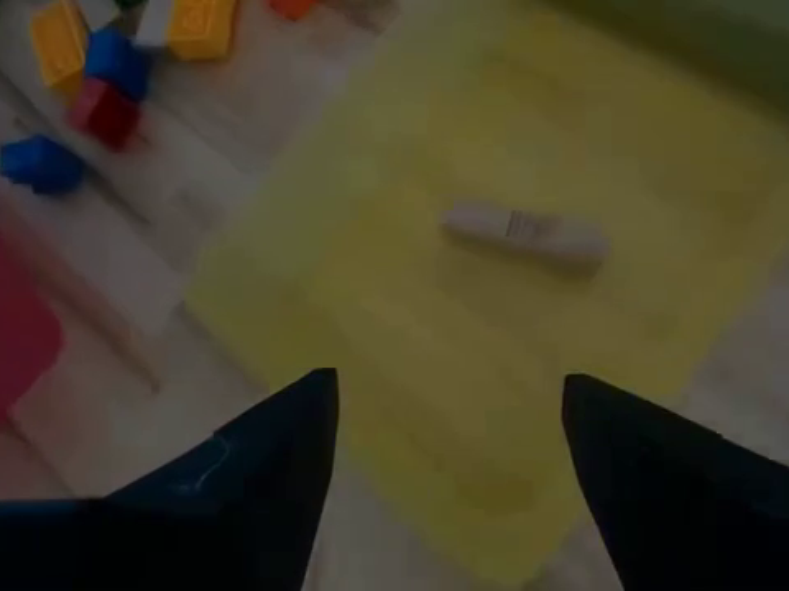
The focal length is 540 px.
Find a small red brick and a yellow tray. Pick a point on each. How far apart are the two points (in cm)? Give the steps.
Small red brick: at (102, 112), depth ~ 32.8 cm
Yellow tray: at (508, 107), depth ~ 29.2 cm
Gap across the image ~ 24.3 cm
Depth gap = 32.8 - 29.2 = 3.6 cm
Total distance = sqrt(gap across the image**2 + depth gap**2) = sqrt(24.3**2 + 3.6**2) = 24.6 cm
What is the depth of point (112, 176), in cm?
34.4
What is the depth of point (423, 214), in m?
0.289
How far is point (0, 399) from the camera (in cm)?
32.1
